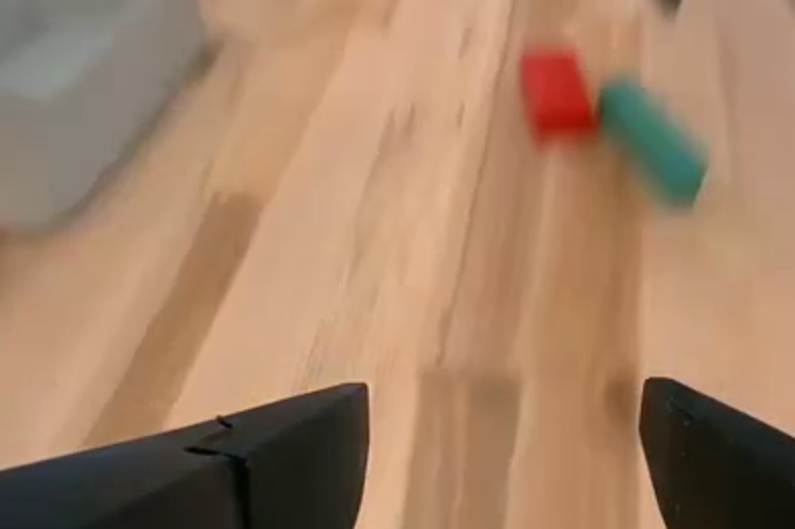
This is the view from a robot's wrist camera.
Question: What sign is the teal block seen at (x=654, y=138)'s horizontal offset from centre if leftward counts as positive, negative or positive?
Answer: negative

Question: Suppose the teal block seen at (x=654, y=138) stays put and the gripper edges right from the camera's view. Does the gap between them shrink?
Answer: yes

